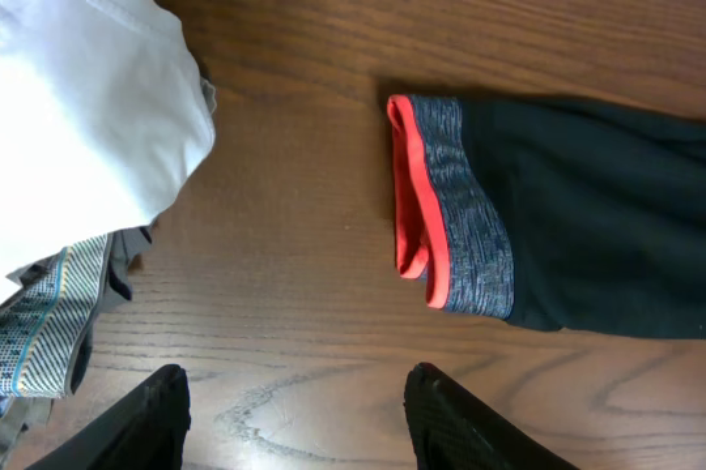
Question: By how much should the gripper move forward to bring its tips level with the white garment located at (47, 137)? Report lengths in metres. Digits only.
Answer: 0.089

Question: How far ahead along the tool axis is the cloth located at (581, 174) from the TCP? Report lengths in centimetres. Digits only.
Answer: 25.2

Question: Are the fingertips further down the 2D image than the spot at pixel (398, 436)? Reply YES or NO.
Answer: NO

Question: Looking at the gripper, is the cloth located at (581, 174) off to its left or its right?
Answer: right

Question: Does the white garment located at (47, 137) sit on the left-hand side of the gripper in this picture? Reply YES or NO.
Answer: YES

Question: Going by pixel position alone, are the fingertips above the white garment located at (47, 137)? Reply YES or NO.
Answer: NO

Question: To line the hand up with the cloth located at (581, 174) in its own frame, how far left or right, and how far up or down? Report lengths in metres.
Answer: 0.225 right, 0.031 down

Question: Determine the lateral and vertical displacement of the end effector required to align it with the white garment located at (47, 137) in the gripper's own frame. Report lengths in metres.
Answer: 0.094 left, 0.035 up

